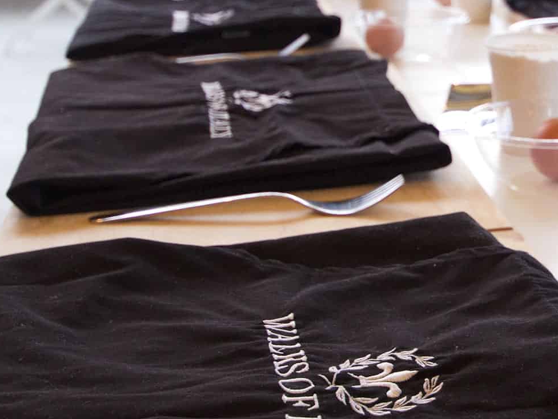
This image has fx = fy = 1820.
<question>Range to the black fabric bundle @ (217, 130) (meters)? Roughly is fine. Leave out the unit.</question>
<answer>1.14</answer>
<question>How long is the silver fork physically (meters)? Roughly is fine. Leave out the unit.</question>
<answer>0.18</answer>
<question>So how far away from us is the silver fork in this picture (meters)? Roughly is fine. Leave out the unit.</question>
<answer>1.04</answer>
